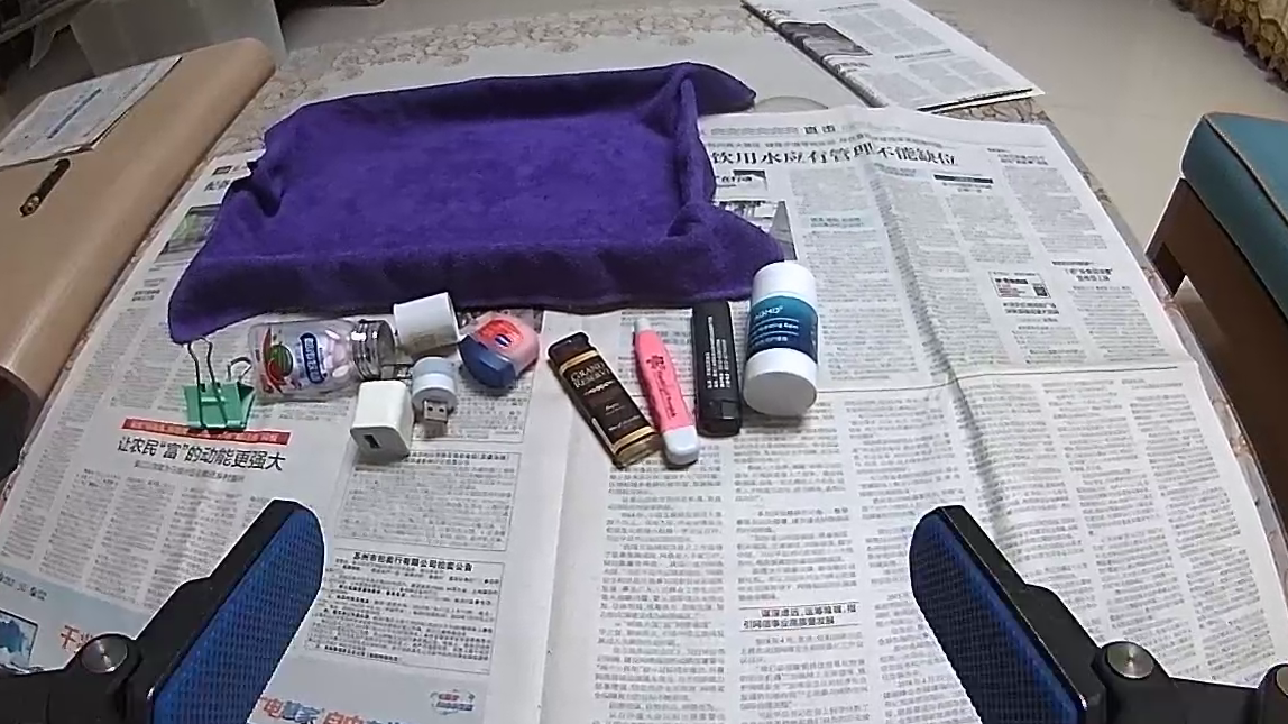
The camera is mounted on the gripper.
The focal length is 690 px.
range the white charger at (383, 423) to the purple towel at (481, 208) = 191 millimetres
range the brown tube at (605, 399) to the black stick at (714, 365) = 57 millimetres
range the white-capped blue bottle at (784, 337) to the pink marker at (667, 393) = 63 millimetres
required jaw opening for the white-capped blue bottle = 35 millimetres
